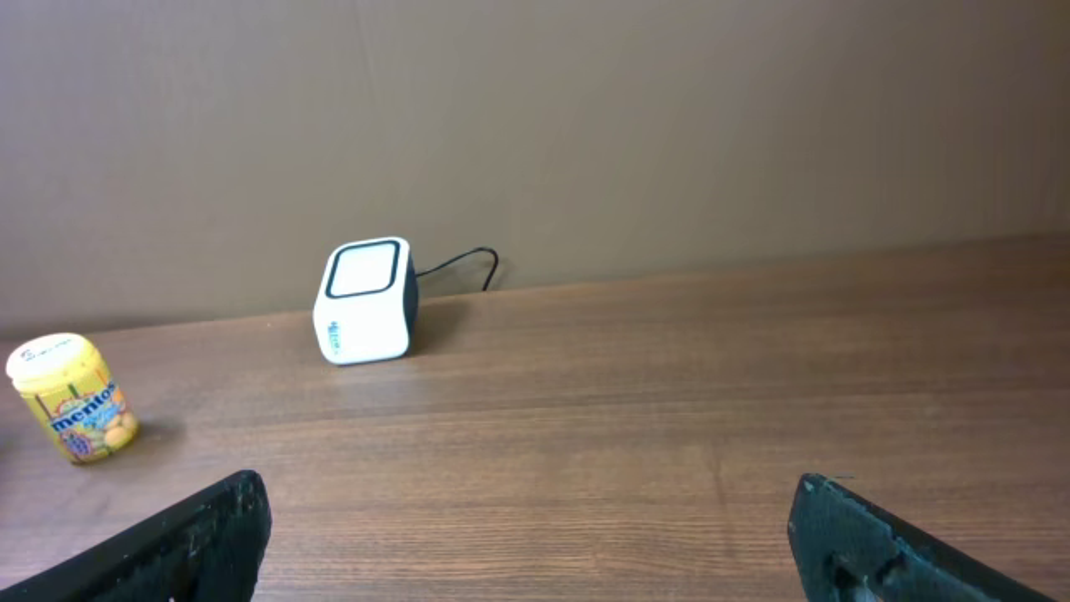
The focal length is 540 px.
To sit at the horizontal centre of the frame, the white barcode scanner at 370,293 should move right.
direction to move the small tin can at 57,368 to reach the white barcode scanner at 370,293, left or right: right
